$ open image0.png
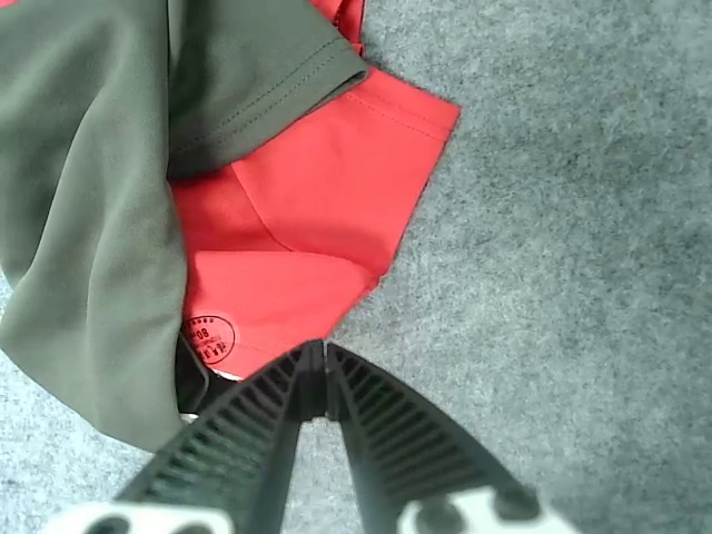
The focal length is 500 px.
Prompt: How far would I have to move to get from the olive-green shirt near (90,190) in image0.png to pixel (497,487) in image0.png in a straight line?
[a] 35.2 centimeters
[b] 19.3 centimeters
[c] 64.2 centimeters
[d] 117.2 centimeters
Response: b

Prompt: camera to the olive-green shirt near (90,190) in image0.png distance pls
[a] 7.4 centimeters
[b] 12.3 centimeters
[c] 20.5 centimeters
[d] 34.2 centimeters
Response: c

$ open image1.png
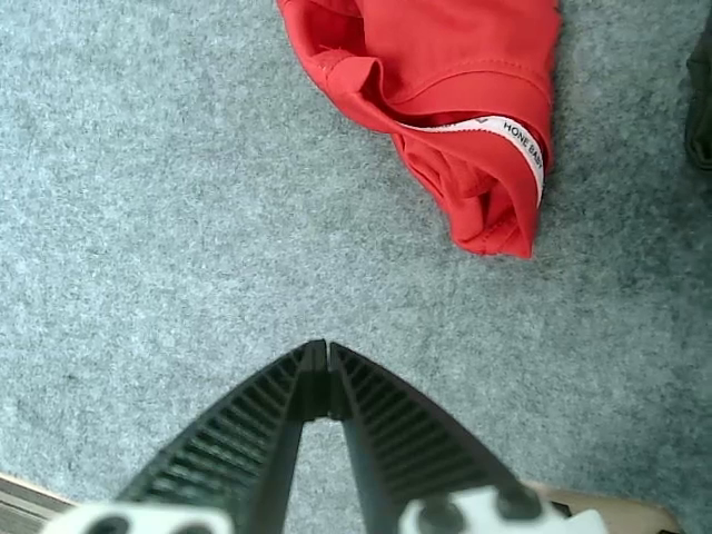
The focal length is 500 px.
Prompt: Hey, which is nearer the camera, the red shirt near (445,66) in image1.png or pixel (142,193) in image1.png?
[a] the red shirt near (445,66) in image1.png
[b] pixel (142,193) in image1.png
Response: a

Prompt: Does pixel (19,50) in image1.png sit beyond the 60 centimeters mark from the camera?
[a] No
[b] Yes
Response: a

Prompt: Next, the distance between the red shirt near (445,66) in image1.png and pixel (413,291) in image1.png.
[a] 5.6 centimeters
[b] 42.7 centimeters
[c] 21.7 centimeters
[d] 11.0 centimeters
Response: d

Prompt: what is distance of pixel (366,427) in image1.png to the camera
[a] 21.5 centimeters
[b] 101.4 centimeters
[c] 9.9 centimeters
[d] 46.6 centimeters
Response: c

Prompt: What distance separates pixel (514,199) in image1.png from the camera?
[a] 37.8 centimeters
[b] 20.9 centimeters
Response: b

